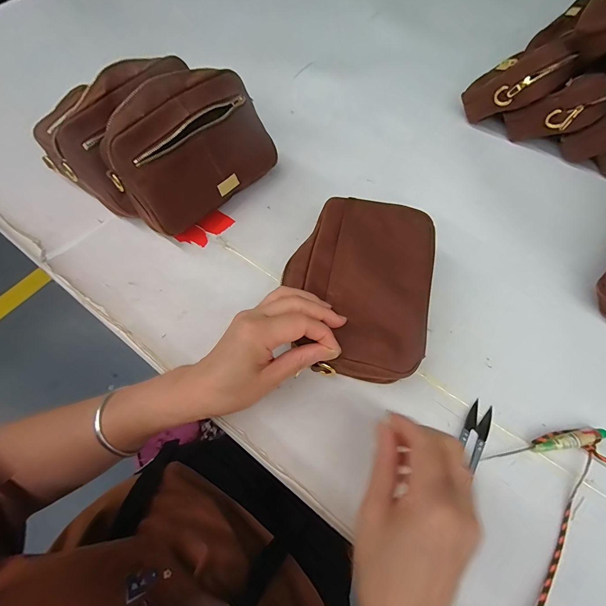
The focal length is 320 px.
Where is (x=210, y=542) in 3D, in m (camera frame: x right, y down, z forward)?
(-0.096, 0.249, 0.336)

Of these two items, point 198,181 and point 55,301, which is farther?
point 55,301

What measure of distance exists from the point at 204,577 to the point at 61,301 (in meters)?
1.437

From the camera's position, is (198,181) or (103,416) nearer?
(103,416)

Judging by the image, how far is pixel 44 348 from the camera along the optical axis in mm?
1391

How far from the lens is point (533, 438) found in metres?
0.298

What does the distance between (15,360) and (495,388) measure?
1732 mm

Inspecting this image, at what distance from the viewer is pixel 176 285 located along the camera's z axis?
1.246 feet

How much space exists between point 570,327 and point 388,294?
237 millimetres

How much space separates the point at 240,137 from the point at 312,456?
1.160 feet

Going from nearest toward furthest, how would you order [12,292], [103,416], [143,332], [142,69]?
[103,416] → [143,332] → [142,69] → [12,292]

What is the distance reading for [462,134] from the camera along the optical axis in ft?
1.717

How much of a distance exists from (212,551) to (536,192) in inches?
24.06

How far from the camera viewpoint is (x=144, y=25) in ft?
3.420

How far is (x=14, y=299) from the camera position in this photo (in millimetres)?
1287

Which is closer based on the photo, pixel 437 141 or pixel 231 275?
pixel 231 275

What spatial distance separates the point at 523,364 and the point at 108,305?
1.506 ft

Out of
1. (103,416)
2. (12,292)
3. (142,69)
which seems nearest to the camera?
(103,416)

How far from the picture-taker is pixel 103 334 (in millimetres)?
1521

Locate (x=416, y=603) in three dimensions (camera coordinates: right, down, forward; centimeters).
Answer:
(6.3, 16.6, 17.8)

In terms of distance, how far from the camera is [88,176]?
0.375 meters

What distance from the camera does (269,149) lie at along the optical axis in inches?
16.29

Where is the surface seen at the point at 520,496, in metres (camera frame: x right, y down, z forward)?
(0.187, 0.166, 0.277)
